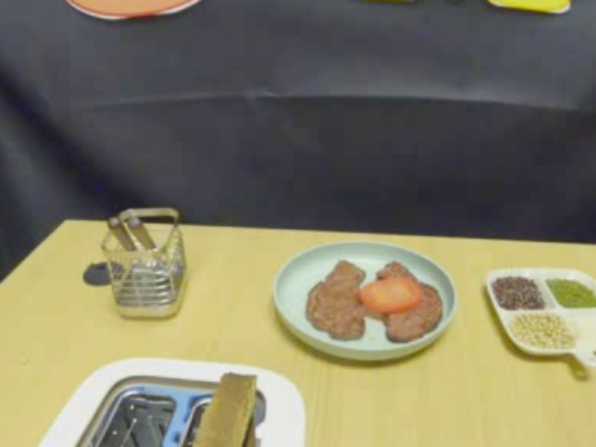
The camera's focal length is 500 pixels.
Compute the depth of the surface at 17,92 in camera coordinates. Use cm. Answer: I'd say 70.5 centimeters.
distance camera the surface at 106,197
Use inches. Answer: 32.0 inches, roughly.
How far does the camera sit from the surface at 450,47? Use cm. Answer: The camera is 67.5 centimeters from the surface at 450,47.
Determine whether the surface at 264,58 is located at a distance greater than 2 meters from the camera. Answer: No
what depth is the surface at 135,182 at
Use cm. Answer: The camera is 79.3 centimeters from the surface at 135,182.
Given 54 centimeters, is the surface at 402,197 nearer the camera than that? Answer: No
